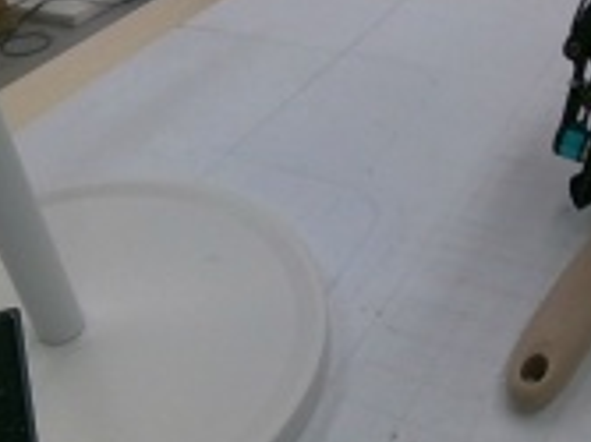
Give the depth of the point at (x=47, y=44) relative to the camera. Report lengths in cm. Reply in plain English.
In this image, the depth of the point at (x=47, y=44) is roughly 234.2 centimetres.
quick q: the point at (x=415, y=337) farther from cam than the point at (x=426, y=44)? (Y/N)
N
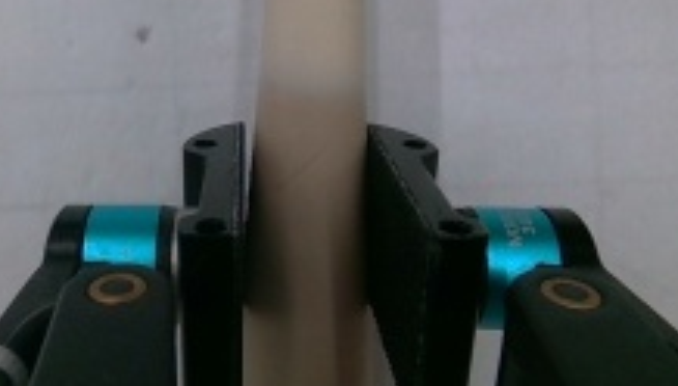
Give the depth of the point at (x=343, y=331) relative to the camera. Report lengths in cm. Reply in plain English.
In this image, the depth of the point at (x=343, y=331) is roughly 9.2 centimetres.
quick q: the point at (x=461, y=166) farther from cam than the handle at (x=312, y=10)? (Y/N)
Y
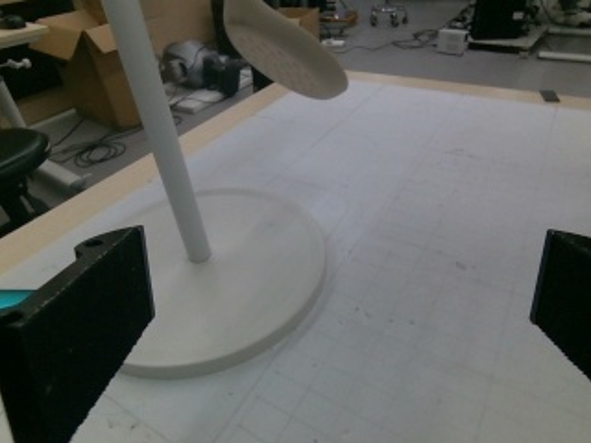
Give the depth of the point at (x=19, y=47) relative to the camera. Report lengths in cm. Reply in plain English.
In this image, the depth of the point at (x=19, y=47) is roughly 216.8 centimetres.
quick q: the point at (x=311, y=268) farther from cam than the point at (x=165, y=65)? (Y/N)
N
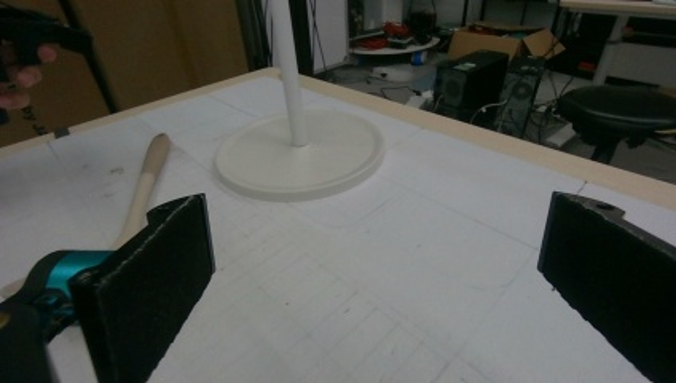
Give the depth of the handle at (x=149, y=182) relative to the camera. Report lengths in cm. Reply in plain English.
In this image, the depth of the handle at (x=149, y=182) is roughly 38.8 centimetres.
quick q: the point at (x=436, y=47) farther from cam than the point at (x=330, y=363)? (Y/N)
Y
